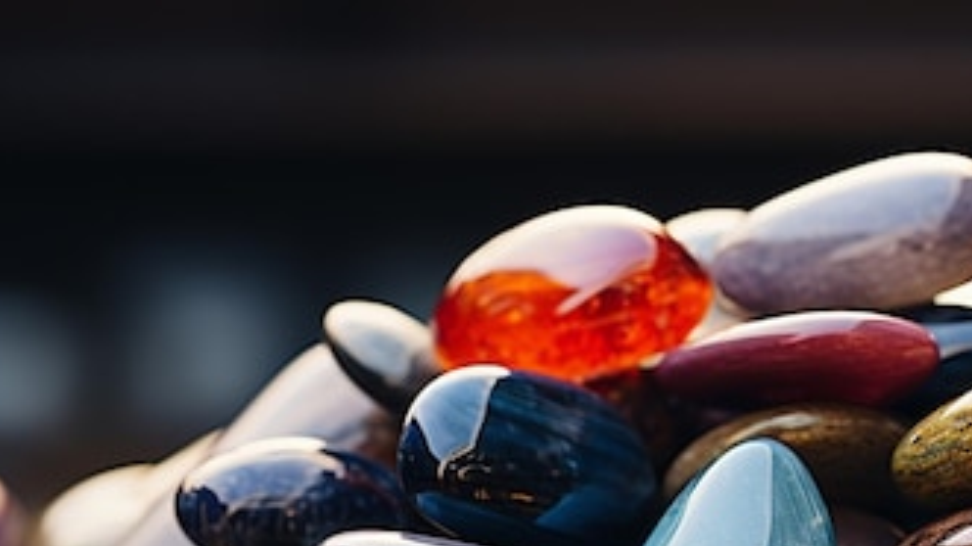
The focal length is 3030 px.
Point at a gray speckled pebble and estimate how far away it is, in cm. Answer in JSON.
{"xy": [873, 236], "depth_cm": 40.5}
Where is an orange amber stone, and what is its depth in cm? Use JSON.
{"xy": [571, 295], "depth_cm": 39.9}
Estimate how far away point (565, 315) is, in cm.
39.9
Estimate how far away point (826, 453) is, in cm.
38.2
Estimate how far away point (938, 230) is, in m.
0.407
